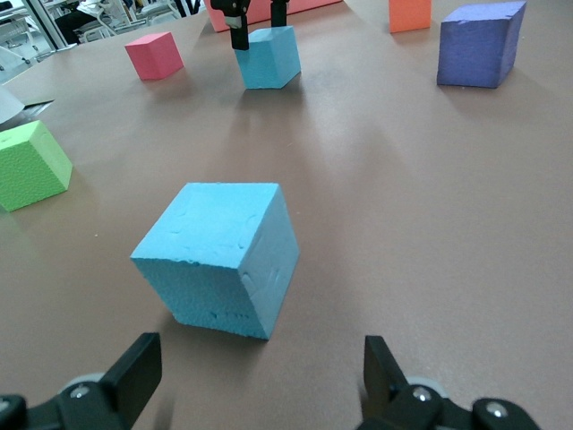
width (the block near (218, 257))	0.085 m.
the block near (218, 257) → the lime-green cube near (34, 165) length	0.290 m.
gripper opening for the small sky-blue foam cube near (269, 64)	0.082 m.
the lime-green cube near (34, 165) depth (from camera)	0.334 m.
